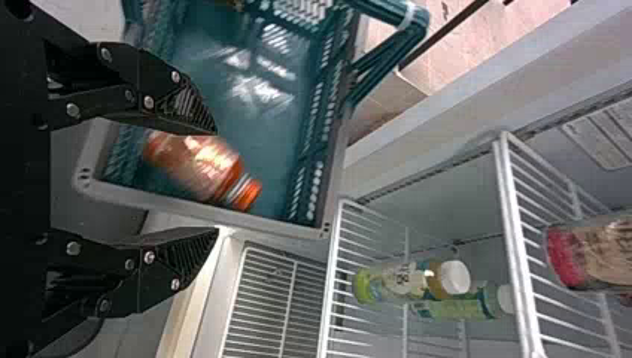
Question: Is it the case that the surface at (482,254) lies farther from the camera than the basket @ (276,225)?
Answer: Yes

Question: Less than 17 cm between the lens and the surface at (473,151)?
Answer: No

Question: Nearer to camera: the surface at (582,252), or the surface at (139,81)?
Answer: surface at (139,81)

Question: Of the two, the surface at (538,146) and the surface at (480,327), which one is farther back?
Answer: surface at (480,327)

Question: Let me know the depth of the surface at (613,260). Report lengths in cm. Number only.
Answer: 26.8

